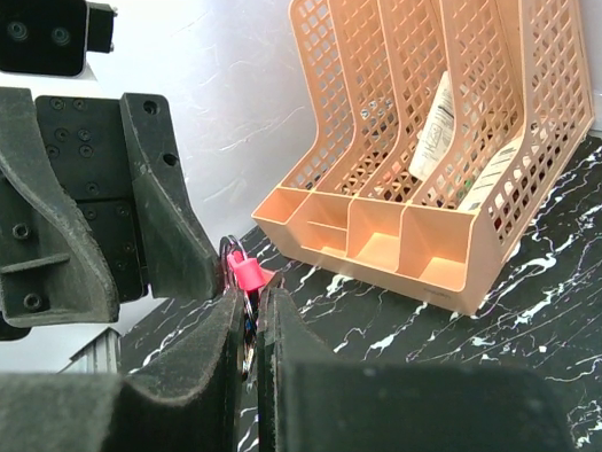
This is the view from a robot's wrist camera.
front-most of the surface at (9, 381), the surface at (553, 352): the surface at (9, 381)
front-most of the surface at (544, 271), the surface at (429, 98): the surface at (544, 271)
front-most of the surface at (553, 88), the surface at (323, 228): the surface at (553, 88)
the surface at (360, 236) depth value: 22.7 inches
dist the surface at (553, 352) to the surface at (544, 271): 3.7 inches
estimated 3D distance, the surface at (323, 228) to the surface at (429, 98): 8.9 inches
